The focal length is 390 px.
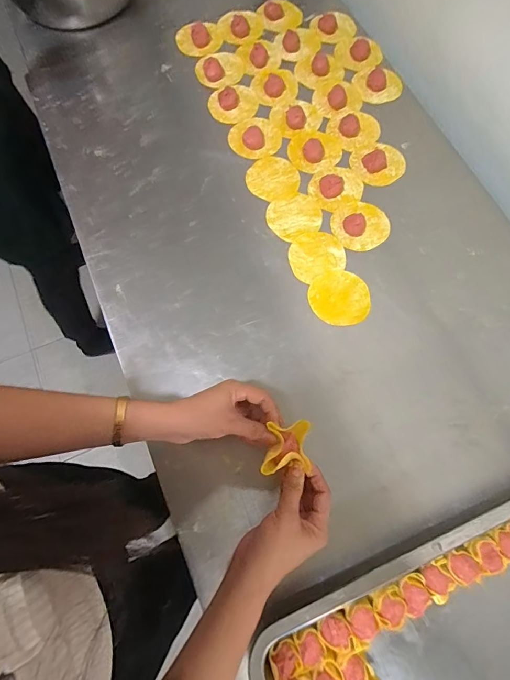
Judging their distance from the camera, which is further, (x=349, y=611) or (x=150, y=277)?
(x=150, y=277)

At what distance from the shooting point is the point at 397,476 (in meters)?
0.480

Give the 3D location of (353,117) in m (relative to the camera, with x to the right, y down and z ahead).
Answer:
(0.162, -0.365, 0.619)

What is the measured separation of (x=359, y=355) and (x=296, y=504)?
0.211 metres

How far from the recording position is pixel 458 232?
1.871 feet

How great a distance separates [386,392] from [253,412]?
174 millimetres

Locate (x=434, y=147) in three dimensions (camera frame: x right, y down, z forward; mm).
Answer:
(294, -315, 619)

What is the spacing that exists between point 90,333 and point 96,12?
80.9 centimetres

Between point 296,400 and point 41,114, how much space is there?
640 mm

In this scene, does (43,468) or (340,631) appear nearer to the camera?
(43,468)

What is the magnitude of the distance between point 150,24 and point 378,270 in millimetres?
632

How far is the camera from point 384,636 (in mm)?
437

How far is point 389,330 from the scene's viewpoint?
532mm

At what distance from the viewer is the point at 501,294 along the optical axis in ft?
1.768

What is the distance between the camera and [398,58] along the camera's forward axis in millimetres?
751

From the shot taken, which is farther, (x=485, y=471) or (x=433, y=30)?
(x=433, y=30)

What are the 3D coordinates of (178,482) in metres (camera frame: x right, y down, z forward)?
(-0.090, 0.167, 0.477)

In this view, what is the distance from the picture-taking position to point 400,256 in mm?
562

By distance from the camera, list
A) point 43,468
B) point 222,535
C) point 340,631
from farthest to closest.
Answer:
point 222,535, point 340,631, point 43,468

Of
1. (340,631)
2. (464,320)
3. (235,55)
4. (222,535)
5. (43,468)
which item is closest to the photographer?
(43,468)

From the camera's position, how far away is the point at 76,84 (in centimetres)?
65.6

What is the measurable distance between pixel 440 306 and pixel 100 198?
527 mm

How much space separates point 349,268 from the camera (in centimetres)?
55.6
